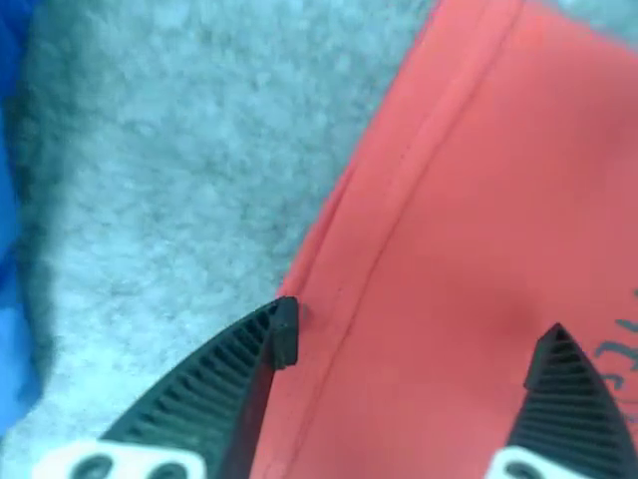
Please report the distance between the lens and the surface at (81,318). Its depth is about 13.9 cm.
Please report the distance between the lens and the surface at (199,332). Its depth is about 13.6 cm.
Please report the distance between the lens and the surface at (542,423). Its depth is about 8.8 cm.
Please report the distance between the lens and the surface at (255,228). Its depth is about 12.7 cm.
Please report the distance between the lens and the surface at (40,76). Its depth is about 12.5 cm.
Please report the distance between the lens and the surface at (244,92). Its depth is about 12.0 cm.
